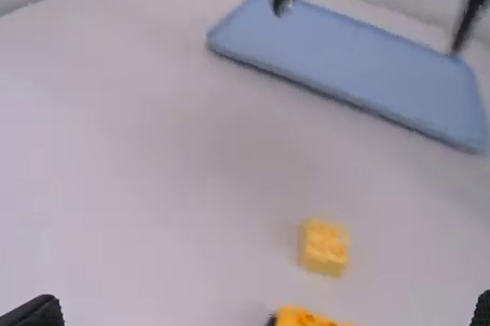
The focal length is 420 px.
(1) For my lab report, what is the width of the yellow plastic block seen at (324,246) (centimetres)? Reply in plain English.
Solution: In reality, the yellow plastic block seen at (324,246) is 3.6 centimetres wide.
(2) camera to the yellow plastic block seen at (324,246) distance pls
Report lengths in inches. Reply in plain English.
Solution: Relative to the camera, the yellow plastic block seen at (324,246) sits at a depth of 12.4 inches.
